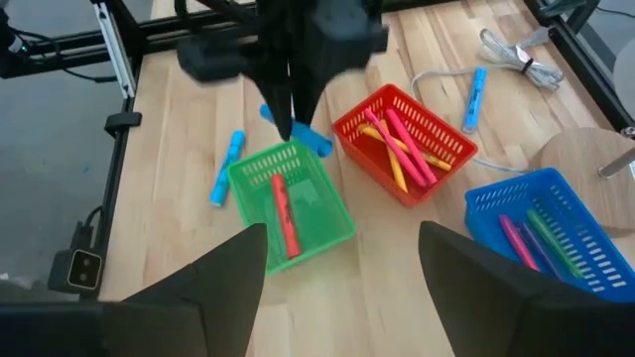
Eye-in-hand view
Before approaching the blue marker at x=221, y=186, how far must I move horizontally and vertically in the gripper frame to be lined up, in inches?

5.5 in left and 4.4 in down.

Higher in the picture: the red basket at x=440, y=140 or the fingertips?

The red basket at x=440, y=140.

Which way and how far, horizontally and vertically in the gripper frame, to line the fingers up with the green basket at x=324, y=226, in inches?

0.1 in right and 5.8 in down.

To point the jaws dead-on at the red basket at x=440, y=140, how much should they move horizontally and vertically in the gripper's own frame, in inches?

6.2 in right and 1.7 in down.

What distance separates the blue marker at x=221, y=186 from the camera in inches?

17.8 in.

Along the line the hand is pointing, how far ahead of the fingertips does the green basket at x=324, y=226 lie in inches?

10.9 in.

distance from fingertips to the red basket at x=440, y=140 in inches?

14.4 in.

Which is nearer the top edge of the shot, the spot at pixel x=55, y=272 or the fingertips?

The fingertips.

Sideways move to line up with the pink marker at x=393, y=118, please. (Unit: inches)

4.0 in right.

